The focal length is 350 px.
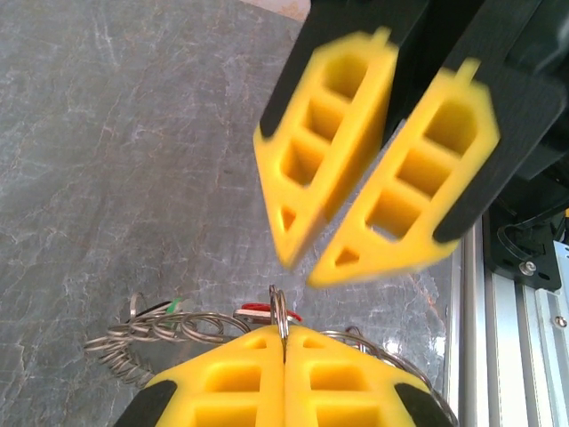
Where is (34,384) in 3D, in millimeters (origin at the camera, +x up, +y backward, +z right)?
(-105, -213, -151)

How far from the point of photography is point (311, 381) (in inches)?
2.72

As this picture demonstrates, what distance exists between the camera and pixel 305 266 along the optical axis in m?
0.297

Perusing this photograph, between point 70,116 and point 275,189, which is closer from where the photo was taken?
point 275,189

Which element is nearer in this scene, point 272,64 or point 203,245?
point 203,245

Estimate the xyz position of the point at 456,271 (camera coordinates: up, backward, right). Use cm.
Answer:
(-5.3, -32.3, 16.4)

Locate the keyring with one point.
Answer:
[169, 330]

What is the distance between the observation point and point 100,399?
0.705ft

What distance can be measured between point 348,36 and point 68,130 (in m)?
0.340

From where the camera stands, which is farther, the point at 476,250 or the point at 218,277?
the point at 476,250

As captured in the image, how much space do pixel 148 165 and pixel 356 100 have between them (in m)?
0.285

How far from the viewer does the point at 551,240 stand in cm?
35.6

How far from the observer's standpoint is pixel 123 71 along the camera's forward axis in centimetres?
40.7

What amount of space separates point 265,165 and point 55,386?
217mm

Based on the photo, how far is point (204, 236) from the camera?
29.7 cm

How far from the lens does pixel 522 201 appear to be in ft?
1.144

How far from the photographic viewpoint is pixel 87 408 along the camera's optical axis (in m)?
0.211

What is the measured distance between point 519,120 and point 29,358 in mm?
280
